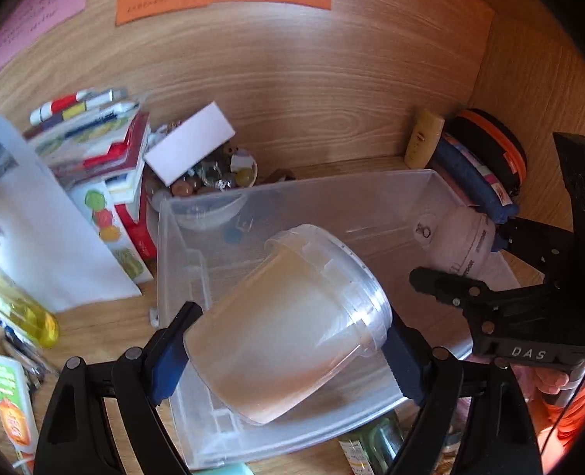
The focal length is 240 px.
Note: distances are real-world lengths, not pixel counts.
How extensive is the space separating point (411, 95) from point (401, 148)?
3.90 inches

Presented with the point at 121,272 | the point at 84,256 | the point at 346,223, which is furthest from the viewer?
the point at 346,223

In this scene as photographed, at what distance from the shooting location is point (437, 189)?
20.8cm

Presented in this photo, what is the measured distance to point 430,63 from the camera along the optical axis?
0.766 feet

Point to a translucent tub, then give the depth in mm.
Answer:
(287,322), 77 mm

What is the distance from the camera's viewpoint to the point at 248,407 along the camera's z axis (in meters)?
0.067

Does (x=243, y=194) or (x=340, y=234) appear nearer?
(x=243, y=194)

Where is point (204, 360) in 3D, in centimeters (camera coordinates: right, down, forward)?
(-3.1, 4.4, 7.3)

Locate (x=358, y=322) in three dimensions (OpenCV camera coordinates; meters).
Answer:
(0.024, 0.030, 0.080)

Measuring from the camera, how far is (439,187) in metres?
0.206

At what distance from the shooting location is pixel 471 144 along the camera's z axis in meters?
0.280

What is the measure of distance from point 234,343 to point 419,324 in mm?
181

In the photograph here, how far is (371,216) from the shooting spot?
0.775 feet

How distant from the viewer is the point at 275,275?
87 millimetres

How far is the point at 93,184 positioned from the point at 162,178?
0.061 m

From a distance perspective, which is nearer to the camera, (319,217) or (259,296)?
(259,296)

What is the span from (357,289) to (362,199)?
0.147 m

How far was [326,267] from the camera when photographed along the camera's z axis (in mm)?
83
